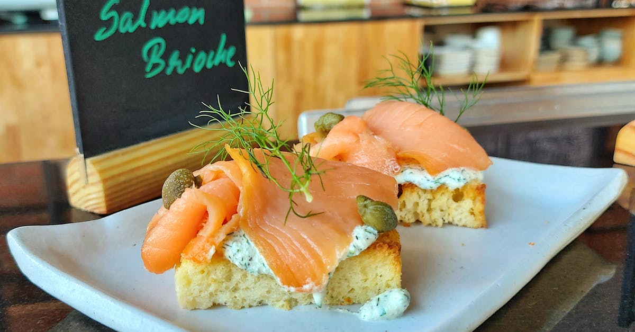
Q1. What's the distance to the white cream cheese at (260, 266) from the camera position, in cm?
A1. 27.7 centimeters

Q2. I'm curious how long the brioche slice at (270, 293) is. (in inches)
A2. 2.9 inches

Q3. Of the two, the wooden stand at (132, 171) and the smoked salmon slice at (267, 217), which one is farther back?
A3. the wooden stand

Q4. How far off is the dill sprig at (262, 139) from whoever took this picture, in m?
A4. 0.290 meters

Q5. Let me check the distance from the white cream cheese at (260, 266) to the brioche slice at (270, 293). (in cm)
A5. 1.0 centimeters

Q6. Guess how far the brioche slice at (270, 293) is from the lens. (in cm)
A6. 28.2 centimeters

